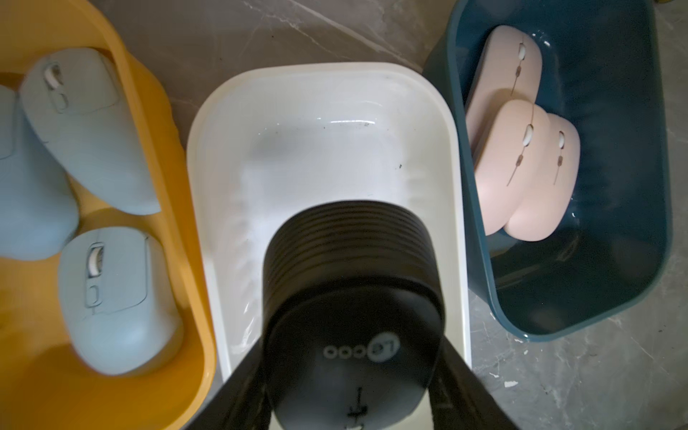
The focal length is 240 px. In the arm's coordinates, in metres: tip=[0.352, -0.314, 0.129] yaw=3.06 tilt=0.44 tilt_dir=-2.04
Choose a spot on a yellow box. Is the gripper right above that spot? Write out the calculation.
Yellow box: pixel (77, 396)
Where the gripper would land: (346, 344)
Gap right in the image ≈ -0.193 m
Gap up in the image ≈ -0.093 m
Image right, in the arm's axes = (cos(yaw), sin(yaw)) = (cos(3.06), sin(3.06)) = (-0.997, 0.082)
Image up, in the arm's axes = (-sin(yaw), cos(yaw)) = (-0.082, -0.997)
Move = gap right × image right + gap up × image up = -0.193 × (-0.997, 0.082) + (-0.093) × (-0.082, -0.997) = (0.200, 0.077) m
New position = tip + move = (0.352, -0.314) + (0.200, 0.077) = (0.552, -0.237) m
Distance to move = √(0.200² + 0.077²) = 0.214 m
Lined up (within 0.02 m)? 0.214 ≥ 0.02, so no
